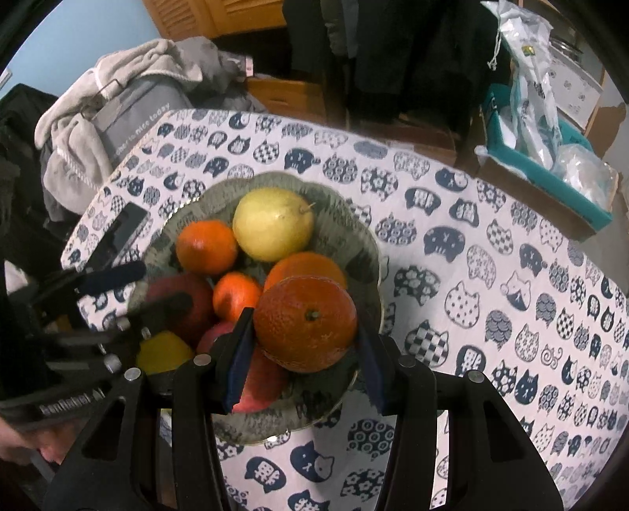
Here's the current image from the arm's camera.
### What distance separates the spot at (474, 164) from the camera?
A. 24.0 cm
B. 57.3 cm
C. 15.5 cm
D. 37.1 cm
D. 37.1 cm

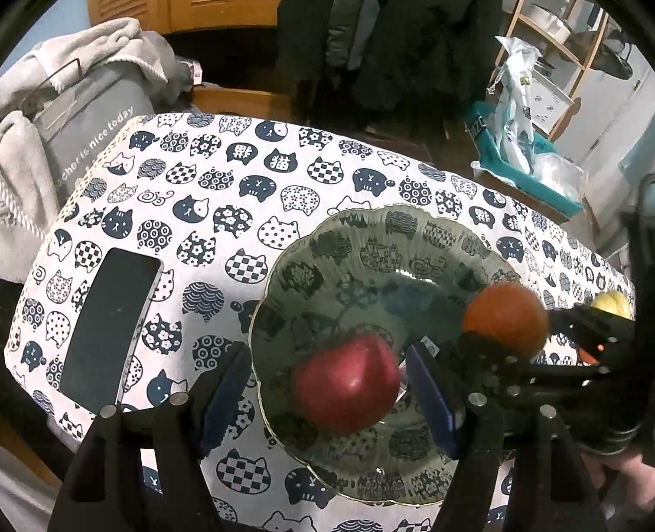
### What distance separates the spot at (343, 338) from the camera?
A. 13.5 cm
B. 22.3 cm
B. 22.3 cm

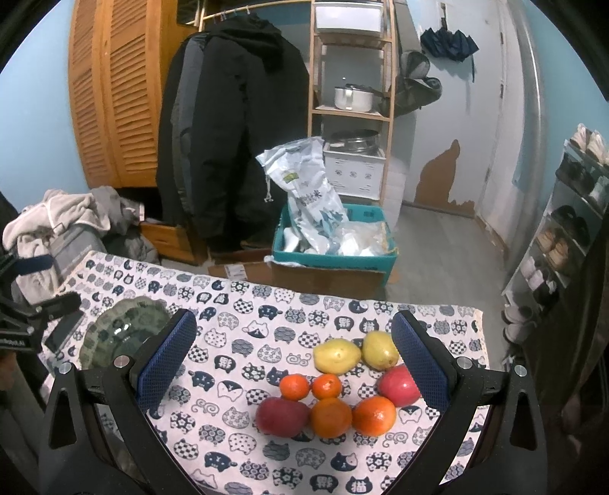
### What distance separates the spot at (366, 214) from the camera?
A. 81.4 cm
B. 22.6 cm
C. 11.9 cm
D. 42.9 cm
A. 81.4 cm

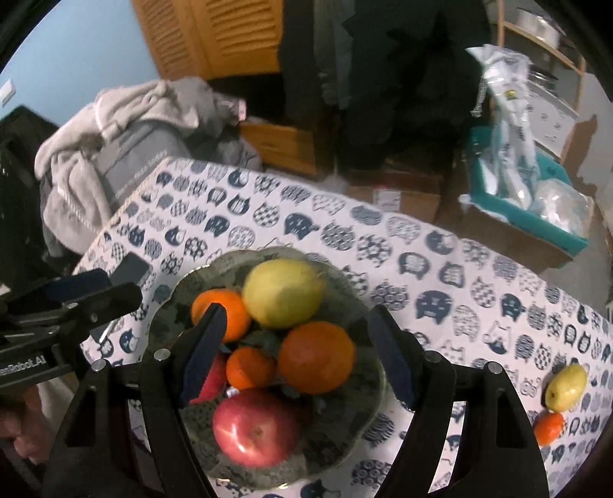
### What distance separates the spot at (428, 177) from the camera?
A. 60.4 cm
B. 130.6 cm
A. 60.4 cm

